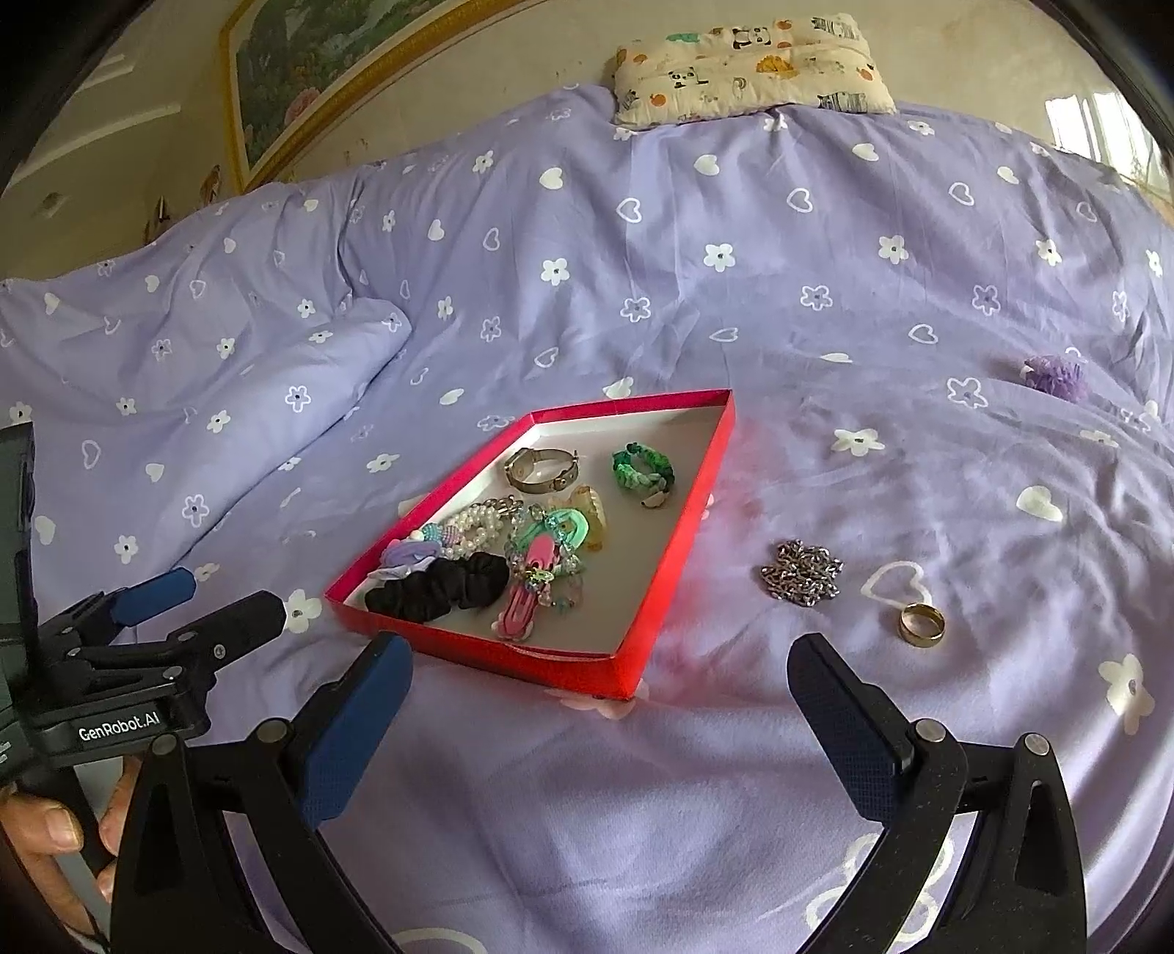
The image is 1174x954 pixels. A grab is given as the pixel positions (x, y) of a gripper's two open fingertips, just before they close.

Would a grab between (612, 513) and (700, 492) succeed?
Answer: No

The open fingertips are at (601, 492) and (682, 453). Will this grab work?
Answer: Yes

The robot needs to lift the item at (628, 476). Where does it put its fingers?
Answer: [[605, 484], [683, 464]]

